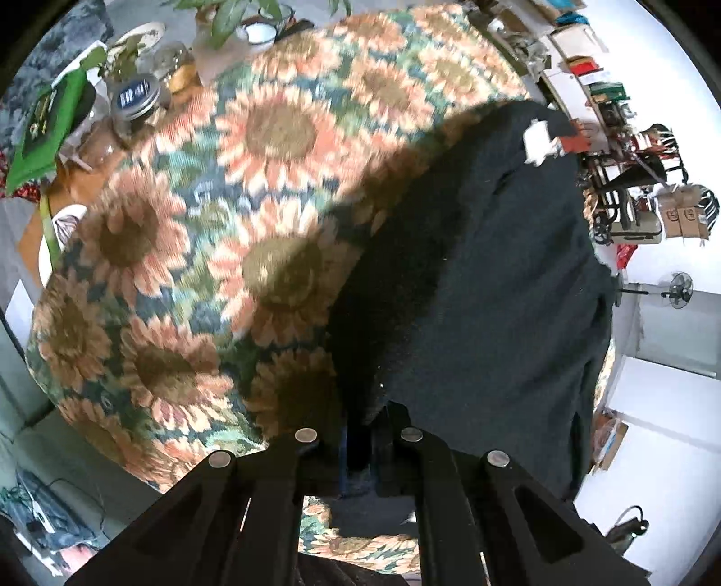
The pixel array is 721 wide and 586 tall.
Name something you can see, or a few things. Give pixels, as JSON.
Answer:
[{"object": "sewing machine stand", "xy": [631, 180]}, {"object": "green book", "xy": [49, 121]}, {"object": "sunflower-patterned tablecloth", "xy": [225, 225]}, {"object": "black garment", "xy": [487, 280]}, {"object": "white label", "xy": [536, 139]}]

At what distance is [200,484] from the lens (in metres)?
0.045

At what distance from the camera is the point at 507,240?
134 millimetres
